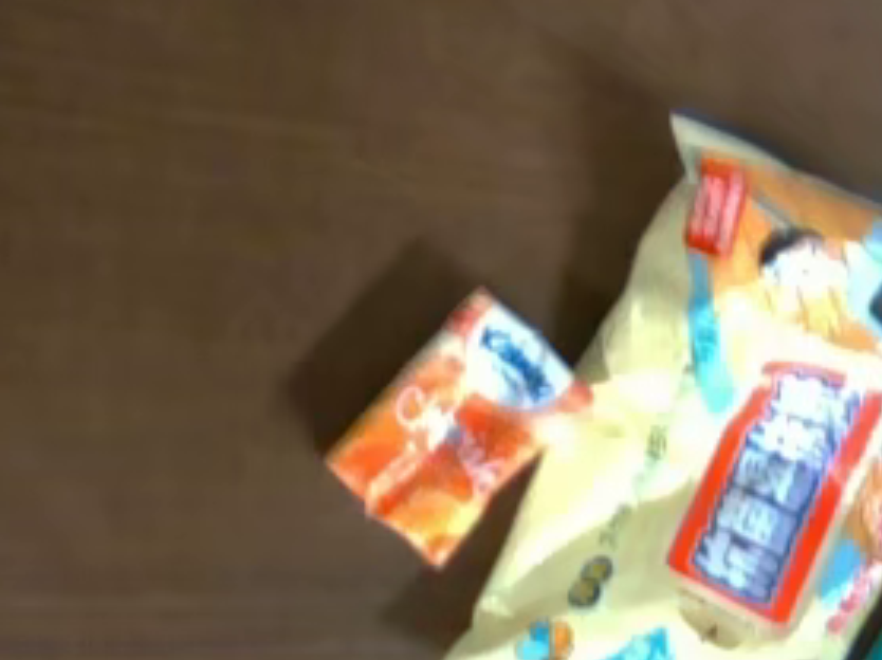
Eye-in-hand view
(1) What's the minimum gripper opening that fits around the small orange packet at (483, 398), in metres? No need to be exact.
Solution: Approximately 0.05 m.
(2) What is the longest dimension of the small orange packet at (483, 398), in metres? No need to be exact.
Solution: Approximately 0.08 m.
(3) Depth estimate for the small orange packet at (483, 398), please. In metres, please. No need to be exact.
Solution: Approximately 0.32 m.
